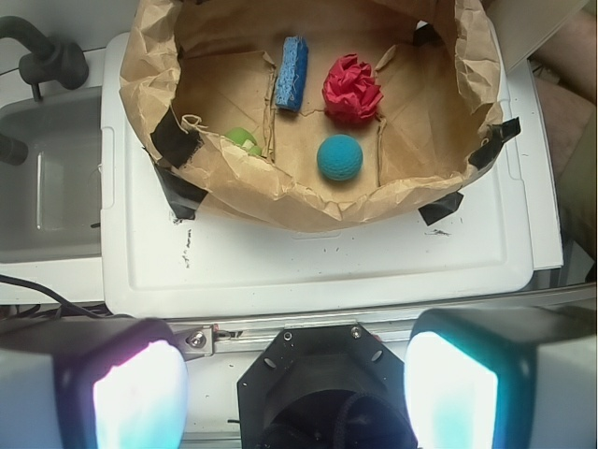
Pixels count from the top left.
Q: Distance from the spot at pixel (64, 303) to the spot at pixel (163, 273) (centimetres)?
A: 12.0
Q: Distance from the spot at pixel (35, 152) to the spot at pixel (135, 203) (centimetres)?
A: 17.3
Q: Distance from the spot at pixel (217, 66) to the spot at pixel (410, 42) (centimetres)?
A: 19.4
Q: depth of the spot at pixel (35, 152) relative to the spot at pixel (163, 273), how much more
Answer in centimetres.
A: 5.3
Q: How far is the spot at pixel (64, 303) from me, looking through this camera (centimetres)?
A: 30.9
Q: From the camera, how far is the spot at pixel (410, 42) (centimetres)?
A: 29.3
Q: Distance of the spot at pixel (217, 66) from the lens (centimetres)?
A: 30.2
